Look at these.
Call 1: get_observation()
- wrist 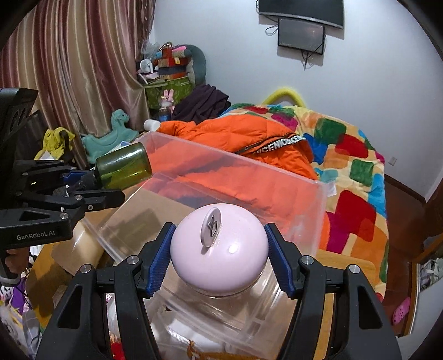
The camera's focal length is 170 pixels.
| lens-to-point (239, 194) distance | 23cm. |
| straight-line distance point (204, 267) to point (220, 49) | 186cm. |
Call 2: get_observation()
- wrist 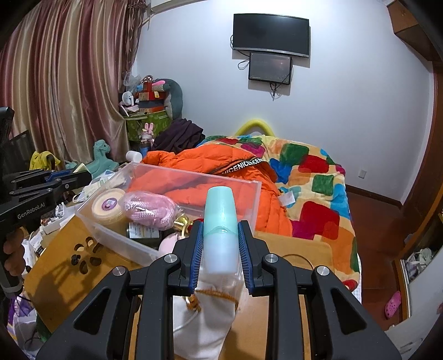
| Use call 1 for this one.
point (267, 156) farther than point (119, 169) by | 18cm. |
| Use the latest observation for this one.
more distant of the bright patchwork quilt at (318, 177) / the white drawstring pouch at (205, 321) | The bright patchwork quilt. |
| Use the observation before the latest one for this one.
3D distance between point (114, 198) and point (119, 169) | 3cm. |
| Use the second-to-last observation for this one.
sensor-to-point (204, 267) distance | 8cm. |
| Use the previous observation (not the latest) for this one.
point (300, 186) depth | 16cm. |
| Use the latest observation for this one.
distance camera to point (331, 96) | 121cm. |
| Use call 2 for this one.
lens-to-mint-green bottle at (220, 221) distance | 11cm. |
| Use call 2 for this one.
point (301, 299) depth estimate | 15cm. |
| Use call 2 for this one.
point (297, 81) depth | 128cm. |
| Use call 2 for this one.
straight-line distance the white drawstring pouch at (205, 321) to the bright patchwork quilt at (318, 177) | 69cm. |
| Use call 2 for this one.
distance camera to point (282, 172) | 80cm. |
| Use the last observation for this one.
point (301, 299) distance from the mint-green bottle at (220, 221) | 15cm. |
